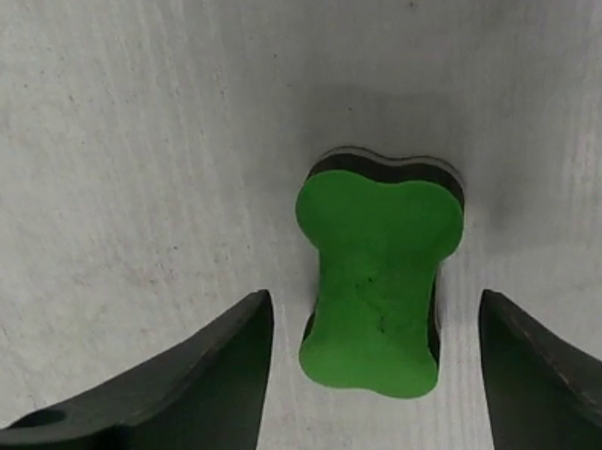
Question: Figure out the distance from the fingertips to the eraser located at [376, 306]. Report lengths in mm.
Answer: 5mm

